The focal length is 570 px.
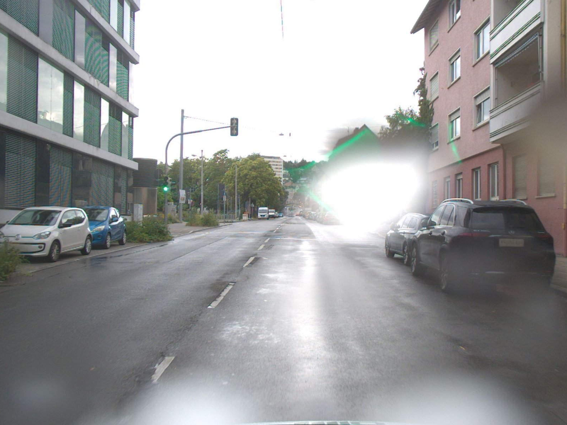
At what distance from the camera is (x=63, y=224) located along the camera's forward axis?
16862mm

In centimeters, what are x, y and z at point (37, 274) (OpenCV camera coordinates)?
(-566, 135, 1344)

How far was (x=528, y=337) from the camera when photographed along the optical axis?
6.99m

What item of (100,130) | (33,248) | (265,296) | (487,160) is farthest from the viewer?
(100,130)

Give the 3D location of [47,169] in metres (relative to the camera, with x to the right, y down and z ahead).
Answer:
(-10.79, -1.88, 26.72)

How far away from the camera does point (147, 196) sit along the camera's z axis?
50474 mm

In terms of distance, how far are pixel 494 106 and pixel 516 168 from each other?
8.11ft

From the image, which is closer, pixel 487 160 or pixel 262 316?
pixel 262 316

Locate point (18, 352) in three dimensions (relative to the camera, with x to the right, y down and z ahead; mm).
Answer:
(-2789, 1410, 6177)

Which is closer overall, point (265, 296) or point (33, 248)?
point (265, 296)

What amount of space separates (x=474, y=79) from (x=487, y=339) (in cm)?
2083

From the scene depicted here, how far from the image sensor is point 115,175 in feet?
120

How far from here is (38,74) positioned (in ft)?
84.9

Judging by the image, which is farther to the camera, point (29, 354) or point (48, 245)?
point (48, 245)

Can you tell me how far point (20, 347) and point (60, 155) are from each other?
23655 mm

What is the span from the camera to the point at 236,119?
32.9 metres

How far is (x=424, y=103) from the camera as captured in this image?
113ft

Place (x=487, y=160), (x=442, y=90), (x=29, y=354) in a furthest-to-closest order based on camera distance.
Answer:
(x=442, y=90), (x=487, y=160), (x=29, y=354)

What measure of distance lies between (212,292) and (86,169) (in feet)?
77.9

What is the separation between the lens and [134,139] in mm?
40797

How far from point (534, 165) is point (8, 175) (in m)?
20.0

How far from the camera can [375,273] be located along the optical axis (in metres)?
13.9

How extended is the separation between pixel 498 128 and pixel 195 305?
15.3m
